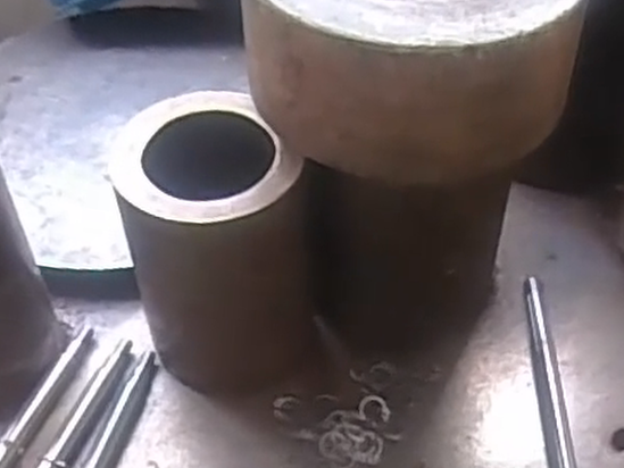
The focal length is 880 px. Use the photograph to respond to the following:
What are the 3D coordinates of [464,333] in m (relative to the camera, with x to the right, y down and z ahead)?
(0.086, 0.056, 0.492)

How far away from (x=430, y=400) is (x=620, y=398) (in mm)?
104

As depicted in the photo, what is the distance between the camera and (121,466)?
447mm

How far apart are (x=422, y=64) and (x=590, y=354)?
0.779ft

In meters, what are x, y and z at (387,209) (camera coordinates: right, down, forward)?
(0.037, -0.012, 0.430)

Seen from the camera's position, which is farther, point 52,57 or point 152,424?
point 52,57

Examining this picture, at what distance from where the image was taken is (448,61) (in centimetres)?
32.0

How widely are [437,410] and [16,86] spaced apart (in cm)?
37.1

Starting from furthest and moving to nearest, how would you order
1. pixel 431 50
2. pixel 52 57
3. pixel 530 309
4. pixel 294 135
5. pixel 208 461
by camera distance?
pixel 52 57 > pixel 530 309 > pixel 208 461 > pixel 294 135 > pixel 431 50

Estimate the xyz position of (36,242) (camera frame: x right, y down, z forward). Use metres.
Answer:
(-0.159, 0.005, 0.522)

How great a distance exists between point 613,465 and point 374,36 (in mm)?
261

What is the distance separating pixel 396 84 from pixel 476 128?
0.130 ft

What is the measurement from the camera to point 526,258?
1.754 ft

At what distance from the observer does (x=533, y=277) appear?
0.52m

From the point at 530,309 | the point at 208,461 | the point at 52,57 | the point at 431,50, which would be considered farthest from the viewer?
the point at 52,57

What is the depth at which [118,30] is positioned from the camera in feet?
2.21

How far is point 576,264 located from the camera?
528 mm

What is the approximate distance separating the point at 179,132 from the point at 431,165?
13.0cm

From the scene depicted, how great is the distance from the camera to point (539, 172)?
599mm

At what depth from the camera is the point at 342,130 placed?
352mm

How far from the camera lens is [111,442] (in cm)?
44.6

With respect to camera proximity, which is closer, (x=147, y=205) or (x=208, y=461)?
(x=147, y=205)

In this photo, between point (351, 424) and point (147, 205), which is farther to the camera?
point (351, 424)
